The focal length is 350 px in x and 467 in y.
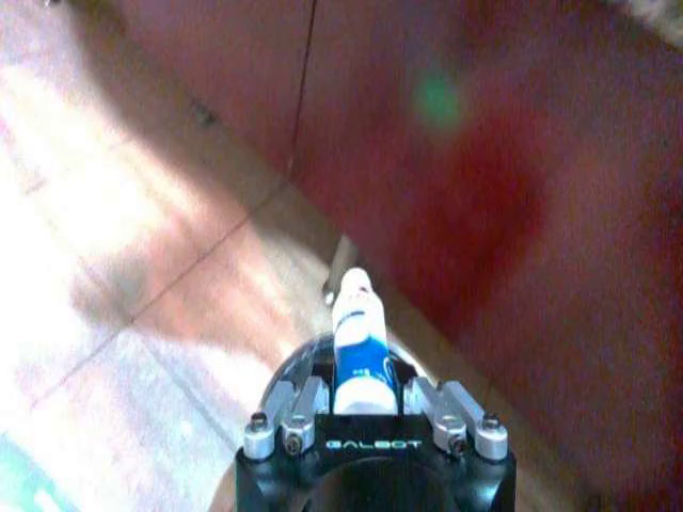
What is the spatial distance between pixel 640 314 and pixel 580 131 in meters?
0.165

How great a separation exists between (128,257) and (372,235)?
1.574ft

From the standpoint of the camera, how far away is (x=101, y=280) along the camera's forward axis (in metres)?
0.634

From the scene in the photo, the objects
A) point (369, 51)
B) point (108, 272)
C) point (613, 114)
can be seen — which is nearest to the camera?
point (613, 114)

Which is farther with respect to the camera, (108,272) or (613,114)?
(108,272)

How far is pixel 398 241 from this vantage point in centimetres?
51.6

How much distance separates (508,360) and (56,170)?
35.05 inches

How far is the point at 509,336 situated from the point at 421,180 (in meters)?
0.200

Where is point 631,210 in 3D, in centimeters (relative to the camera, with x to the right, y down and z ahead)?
(27.9, -3.8, 33.2)

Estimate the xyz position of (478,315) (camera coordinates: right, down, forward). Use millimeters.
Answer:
(190, 55, 486)

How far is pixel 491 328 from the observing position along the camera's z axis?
0.482m

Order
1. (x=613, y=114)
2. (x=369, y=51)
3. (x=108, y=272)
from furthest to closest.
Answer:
(x=108, y=272) > (x=369, y=51) > (x=613, y=114)

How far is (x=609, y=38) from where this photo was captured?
0.291 metres

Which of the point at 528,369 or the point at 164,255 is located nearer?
the point at 528,369

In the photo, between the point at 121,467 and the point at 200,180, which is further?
the point at 200,180

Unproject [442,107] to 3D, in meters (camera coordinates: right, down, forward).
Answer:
(0.114, -0.135, 0.398)

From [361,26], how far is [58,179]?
67.3cm

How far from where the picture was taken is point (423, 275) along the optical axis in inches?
20.28

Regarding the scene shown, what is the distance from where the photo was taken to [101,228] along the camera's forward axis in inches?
26.80

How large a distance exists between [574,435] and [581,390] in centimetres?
6.6

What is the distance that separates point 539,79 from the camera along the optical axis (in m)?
0.332

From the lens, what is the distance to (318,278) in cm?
75.9

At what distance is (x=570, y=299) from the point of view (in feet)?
1.319
